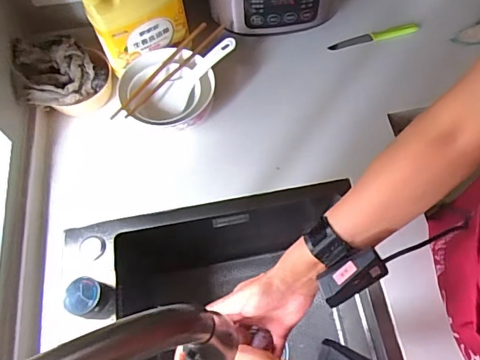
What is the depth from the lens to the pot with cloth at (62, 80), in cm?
75.2
